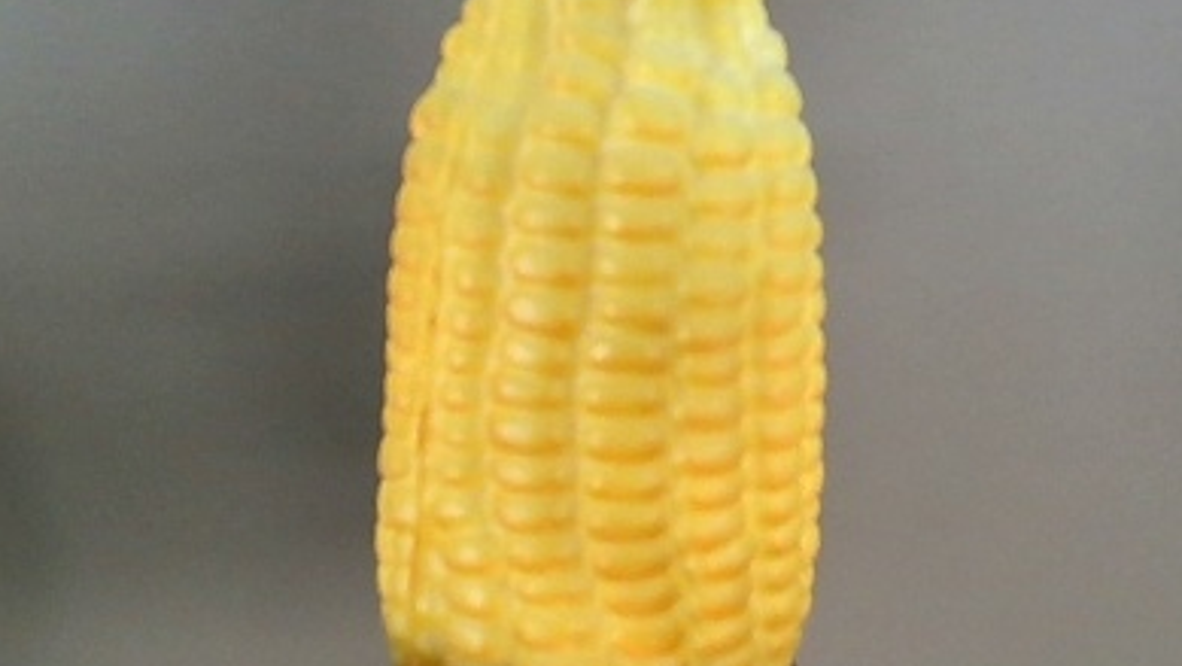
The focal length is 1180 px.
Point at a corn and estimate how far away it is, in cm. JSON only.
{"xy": [606, 290], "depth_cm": 10.1}
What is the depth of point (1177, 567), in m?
0.389
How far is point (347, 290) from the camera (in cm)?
37.6
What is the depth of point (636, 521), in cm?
10.4
